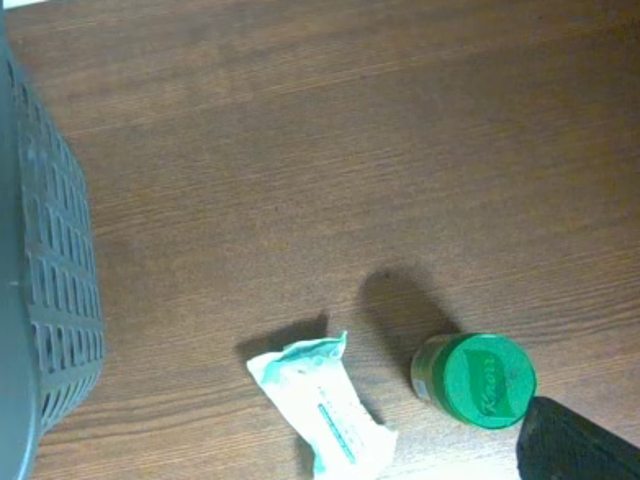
Question: What's the distance to the spot at pixel <539, 163> from the camera position in inches?
Answer: From where the picture was taken, the spot at pixel <539, 163> is about 20.3 in away.

Question: Checking: how far is the spot at pixel <522, 53> from the spot at pixel <215, 36> in inches?
Answer: The distance of the spot at pixel <522, 53> from the spot at pixel <215, 36> is about 11.6 in.

Question: depth check: the spot at pixel <522, 53> beyond the spot at pixel <153, 341>? (Y/N)
Answer: Y.

